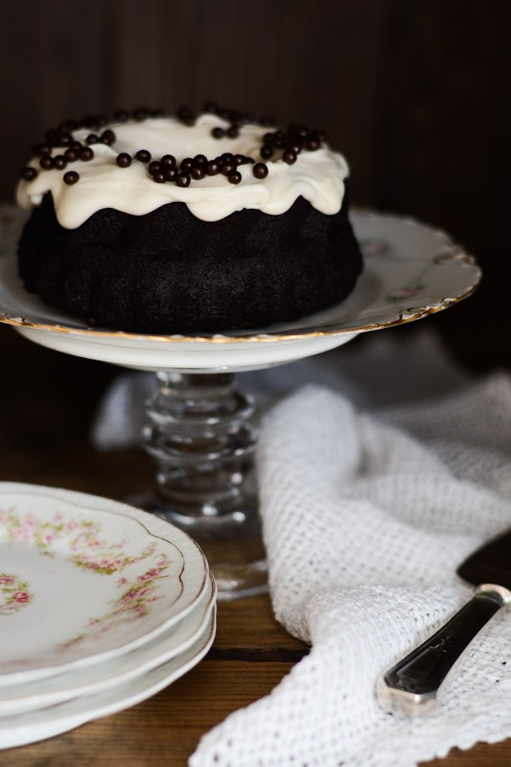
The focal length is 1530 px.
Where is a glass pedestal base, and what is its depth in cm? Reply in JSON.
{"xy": [208, 474], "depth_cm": 86.9}
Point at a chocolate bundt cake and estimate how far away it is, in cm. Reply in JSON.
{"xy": [186, 222], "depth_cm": 74.6}
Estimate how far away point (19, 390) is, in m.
1.109
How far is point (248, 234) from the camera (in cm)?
75.5
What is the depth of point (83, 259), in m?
0.764
